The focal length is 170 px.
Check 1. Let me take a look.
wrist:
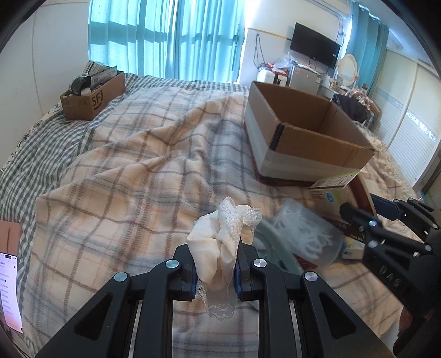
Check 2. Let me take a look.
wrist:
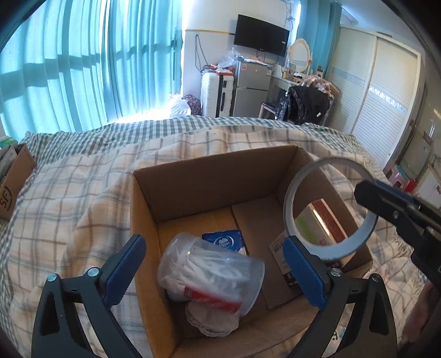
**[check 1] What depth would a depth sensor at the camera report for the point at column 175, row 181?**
About 23.5 cm from the camera.

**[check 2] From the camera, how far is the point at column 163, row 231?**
Close to 23.2 cm.

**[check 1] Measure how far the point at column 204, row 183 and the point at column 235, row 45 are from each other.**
About 232.8 cm.

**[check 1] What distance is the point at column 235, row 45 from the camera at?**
Estimated at 160.8 cm.

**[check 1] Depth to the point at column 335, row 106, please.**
Around 29.3 cm.

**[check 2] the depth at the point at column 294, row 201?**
Maybe 24.1 cm.

